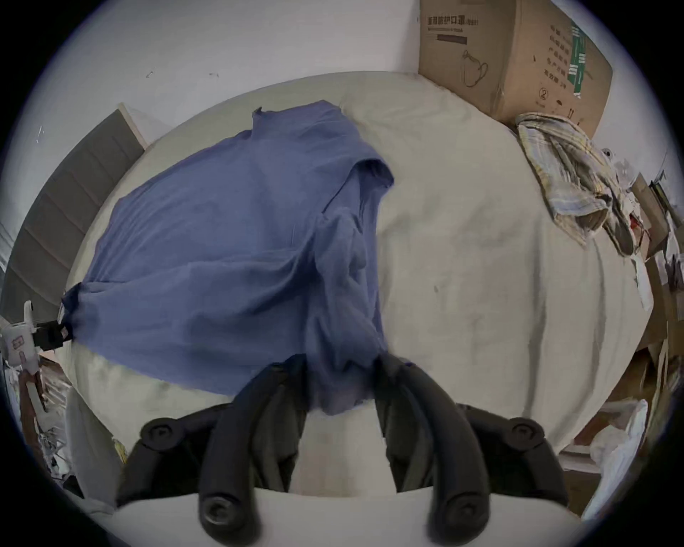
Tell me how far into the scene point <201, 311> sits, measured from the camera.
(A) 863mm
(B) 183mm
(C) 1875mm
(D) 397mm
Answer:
(B) 183mm
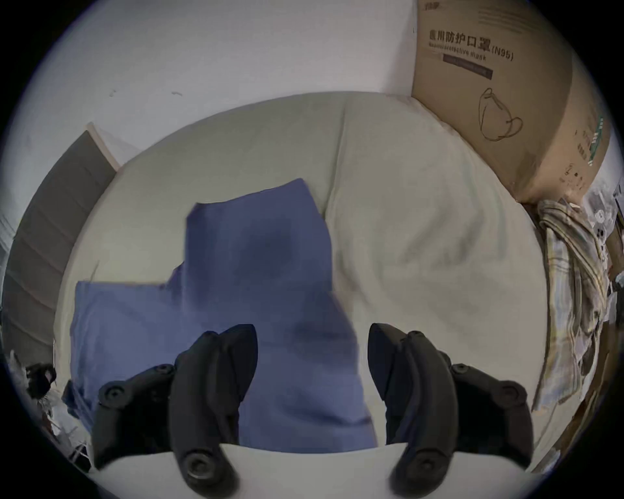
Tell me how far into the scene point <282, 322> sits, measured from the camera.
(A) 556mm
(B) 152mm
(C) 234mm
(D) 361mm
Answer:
(B) 152mm
